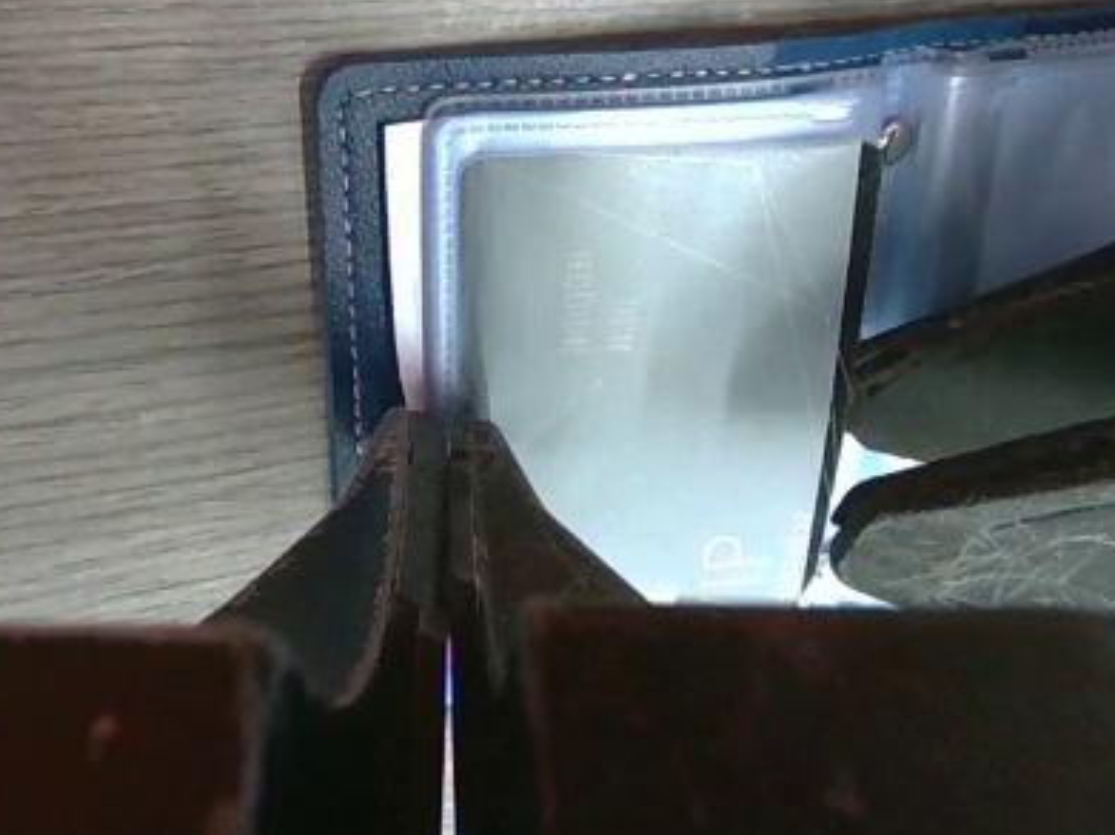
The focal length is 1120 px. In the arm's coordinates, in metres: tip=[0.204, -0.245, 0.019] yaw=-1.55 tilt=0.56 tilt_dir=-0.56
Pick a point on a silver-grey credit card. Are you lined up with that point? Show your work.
Silver-grey credit card: at (651, 294)
Going straight down, the gripper lands at: (427, 402)
Offset right in the picture ≈ 0.028 m
Offset up in the picture ≈ 0.016 m
Picture right, in the arm's axes = (cos(yaw), sin(yaw)) = (cos(-1.55), sin(-1.55)) = (0.021, -1.000)
Picture up, in the arm's axes = (-sin(yaw), cos(yaw)) = (1.000, 0.021)
Move = offset right * picture right + offset up * picture up = 0.028 * (0.021, -1.000) + 0.016 * (1.000, 0.021) = (0.017, -0.028) m
New position = tip + move = (0.204, -0.245) + (0.017, -0.028) = (0.221, -0.273) m
Length of the move = sqrt(0.017^2 + (-0.028)^2) = 0.033 m
Lined up (within 0.02 m)? 0.033 >= 0.02, so no
